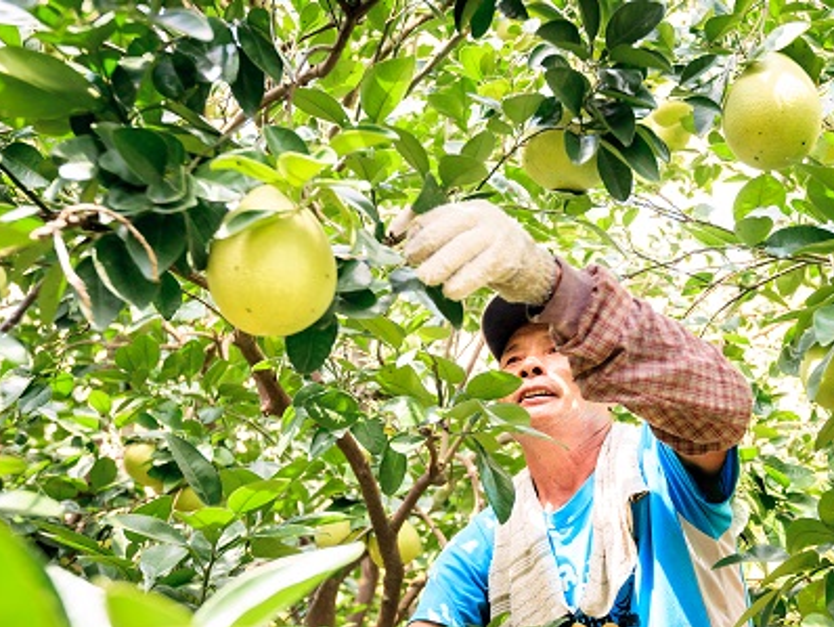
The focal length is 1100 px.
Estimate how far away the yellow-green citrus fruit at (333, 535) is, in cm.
260.7
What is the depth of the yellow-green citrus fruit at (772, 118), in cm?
188.8
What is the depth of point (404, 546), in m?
2.937
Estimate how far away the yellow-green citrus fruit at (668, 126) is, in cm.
256.2
